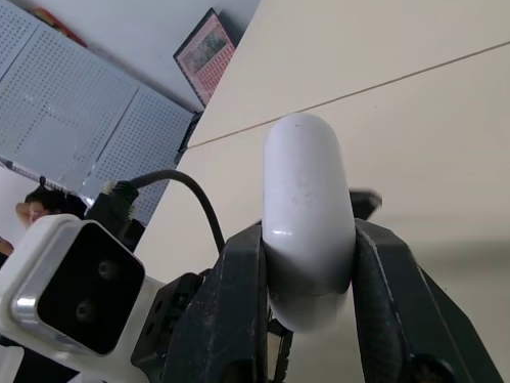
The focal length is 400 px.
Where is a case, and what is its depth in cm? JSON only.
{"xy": [302, 211], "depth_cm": 8.4}
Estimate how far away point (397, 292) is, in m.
0.067
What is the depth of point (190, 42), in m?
1.078
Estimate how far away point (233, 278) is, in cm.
7.1
